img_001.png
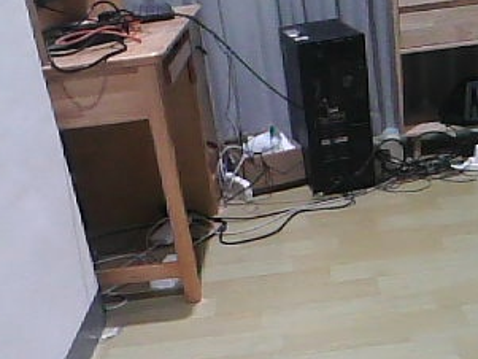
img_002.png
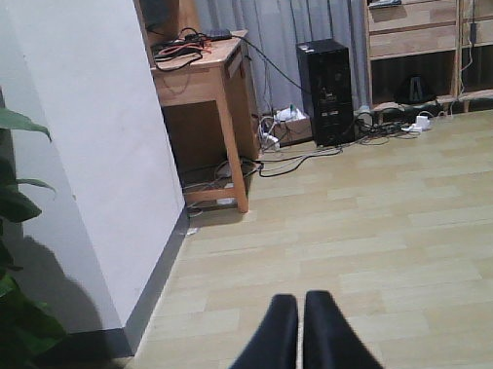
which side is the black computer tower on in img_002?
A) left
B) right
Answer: B) right
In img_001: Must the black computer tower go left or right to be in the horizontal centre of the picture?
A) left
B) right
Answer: A) left
